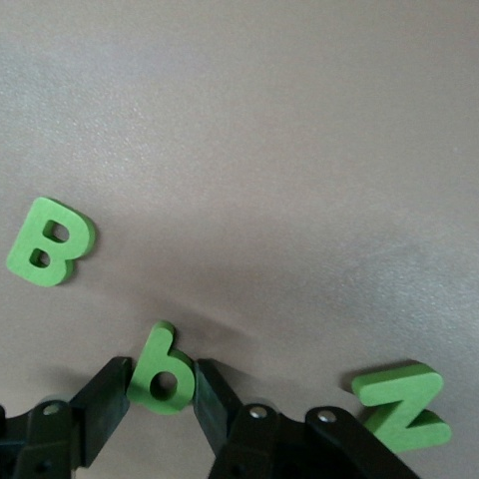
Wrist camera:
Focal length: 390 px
- Verify: width of the small green letter at pixel (37, 239) > 40 mm? Return a boolean.
= False
